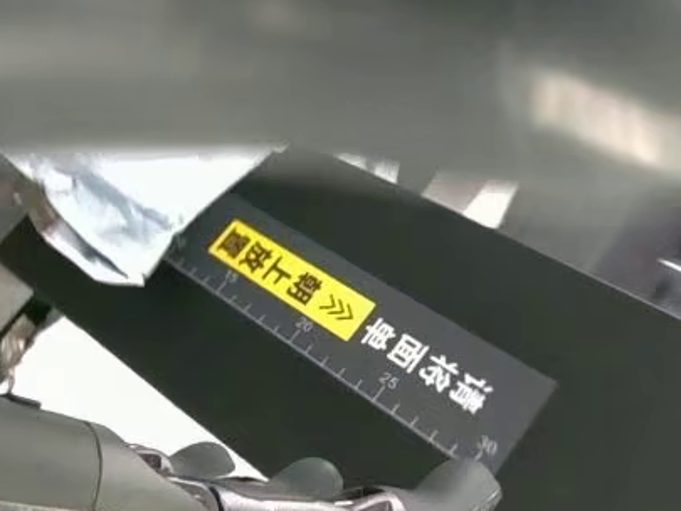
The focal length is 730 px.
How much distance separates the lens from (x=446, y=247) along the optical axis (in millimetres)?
328

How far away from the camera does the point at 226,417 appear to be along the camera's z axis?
12.13 inches

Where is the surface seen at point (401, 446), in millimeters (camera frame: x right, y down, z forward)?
(24, 76, 284)

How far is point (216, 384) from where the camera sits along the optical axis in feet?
1.043

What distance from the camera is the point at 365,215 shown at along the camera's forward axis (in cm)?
34.7

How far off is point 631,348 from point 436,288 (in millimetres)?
82

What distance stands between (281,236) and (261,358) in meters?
0.064

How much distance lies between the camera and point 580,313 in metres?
0.297

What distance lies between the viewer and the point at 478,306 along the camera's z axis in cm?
30.9

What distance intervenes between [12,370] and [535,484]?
0.314 metres

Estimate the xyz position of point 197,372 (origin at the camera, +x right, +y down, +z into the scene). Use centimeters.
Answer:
(-6.5, 5.3, 32.3)

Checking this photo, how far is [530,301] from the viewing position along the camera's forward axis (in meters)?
0.305

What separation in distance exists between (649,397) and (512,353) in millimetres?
53

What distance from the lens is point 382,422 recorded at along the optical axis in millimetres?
291

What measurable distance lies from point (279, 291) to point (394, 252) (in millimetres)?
56

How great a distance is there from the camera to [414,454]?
28.2 cm

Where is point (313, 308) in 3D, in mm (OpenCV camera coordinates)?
(-12, 24, 327)
